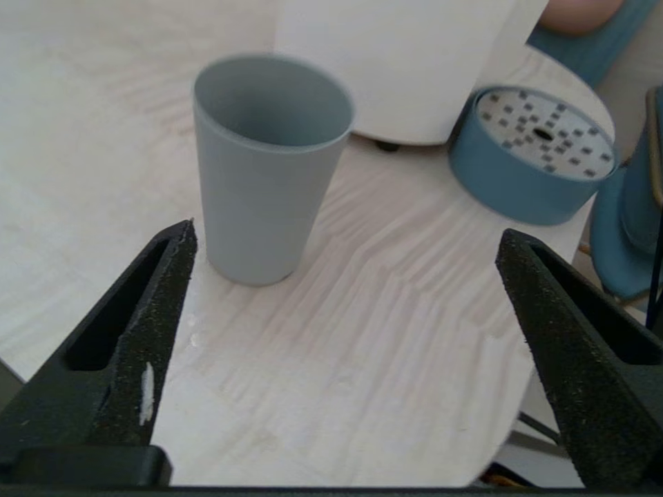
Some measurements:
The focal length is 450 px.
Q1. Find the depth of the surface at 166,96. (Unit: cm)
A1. 40.5 centimeters

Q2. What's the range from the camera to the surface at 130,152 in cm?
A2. 34.6 centimeters

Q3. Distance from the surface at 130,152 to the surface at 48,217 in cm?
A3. 8.4 centimeters

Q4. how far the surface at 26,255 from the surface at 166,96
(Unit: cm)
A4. 20.3 centimeters

